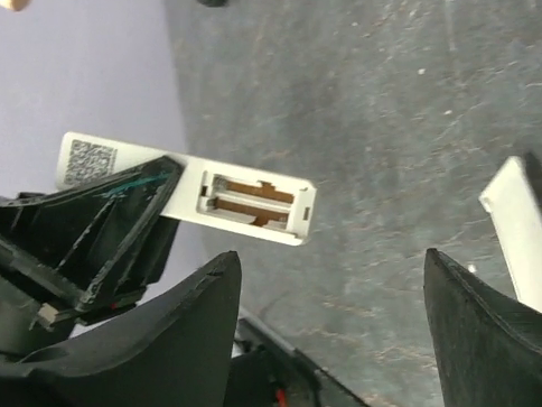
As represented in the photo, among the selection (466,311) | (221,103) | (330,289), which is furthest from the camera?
(221,103)

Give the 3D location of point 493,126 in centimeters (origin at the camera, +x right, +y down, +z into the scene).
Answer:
(9.2, -3.2, 19.0)

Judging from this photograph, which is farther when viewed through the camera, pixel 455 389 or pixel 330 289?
pixel 330 289

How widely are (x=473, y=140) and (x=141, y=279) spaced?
0.198 meters

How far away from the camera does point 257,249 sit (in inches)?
19.67

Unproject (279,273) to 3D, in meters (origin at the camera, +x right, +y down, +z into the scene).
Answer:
(0.009, 0.065, 0.453)

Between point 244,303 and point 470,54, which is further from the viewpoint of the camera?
point 244,303

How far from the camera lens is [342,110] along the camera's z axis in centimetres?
29.9

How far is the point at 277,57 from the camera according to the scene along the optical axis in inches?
14.68

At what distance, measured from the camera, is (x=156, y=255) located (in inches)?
11.50

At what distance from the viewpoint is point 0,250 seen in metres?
0.271

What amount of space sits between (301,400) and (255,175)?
263 mm

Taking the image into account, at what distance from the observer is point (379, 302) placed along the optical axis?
0.298 meters

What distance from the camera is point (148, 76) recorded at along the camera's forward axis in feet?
2.340

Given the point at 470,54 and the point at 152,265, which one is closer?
the point at 470,54

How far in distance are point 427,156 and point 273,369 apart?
0.321 m

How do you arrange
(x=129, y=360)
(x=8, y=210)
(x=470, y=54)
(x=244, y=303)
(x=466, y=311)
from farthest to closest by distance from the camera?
(x=244, y=303), (x=8, y=210), (x=470, y=54), (x=466, y=311), (x=129, y=360)

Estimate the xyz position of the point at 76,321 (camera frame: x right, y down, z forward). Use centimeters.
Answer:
(-9.8, 6.1, 26.3)

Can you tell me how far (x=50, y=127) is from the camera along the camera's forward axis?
2.236 feet

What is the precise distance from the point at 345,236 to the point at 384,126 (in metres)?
0.091

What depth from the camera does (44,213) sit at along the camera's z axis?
0.277 m

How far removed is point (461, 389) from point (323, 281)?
270mm

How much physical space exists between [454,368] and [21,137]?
2.238 ft
